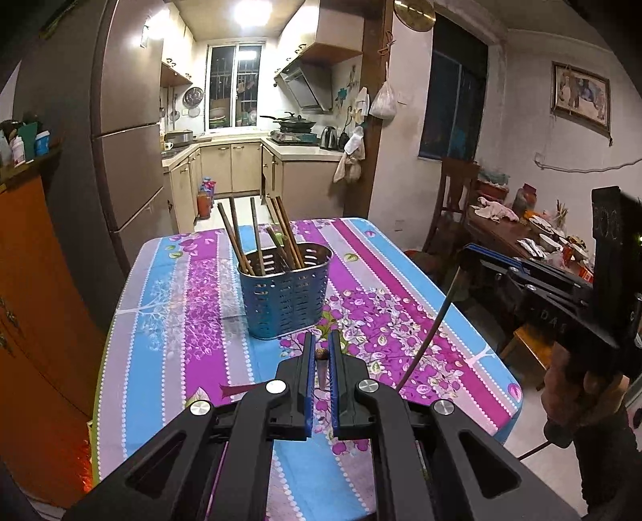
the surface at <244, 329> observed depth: 17.2in
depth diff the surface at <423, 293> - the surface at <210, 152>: -79.9in
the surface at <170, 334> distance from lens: 15.7in
